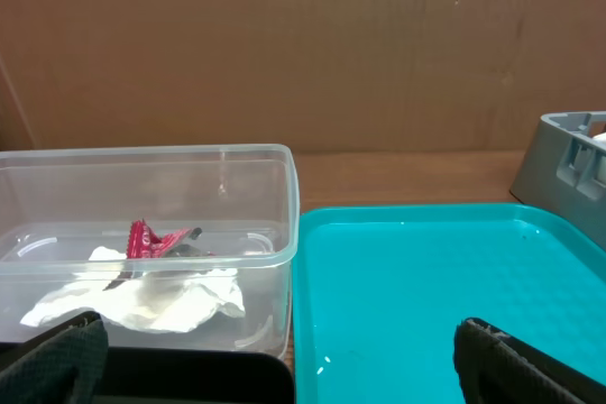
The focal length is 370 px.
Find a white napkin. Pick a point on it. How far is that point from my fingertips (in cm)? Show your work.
Where the fingertips would meet: at (280, 332), depth ≈ 9.5 cm
White napkin: at (153, 304), depth ≈ 27.3 cm
Ahead = object depth - fingertip depth = 27.3 - 9.5 = 17.8 cm
Right of the fingertips ≈ -9.7 cm
Down from the fingertips ≈ 4.3 cm
Distance = √(ahead² + right² + down²) = √(17.8² + (-9.7)² + 4.3²) = 20.7 cm
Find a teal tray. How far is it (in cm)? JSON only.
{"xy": [407, 268], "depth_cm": 35.8}
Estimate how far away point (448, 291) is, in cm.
33.1
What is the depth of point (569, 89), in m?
0.557
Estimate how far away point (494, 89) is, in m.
0.557
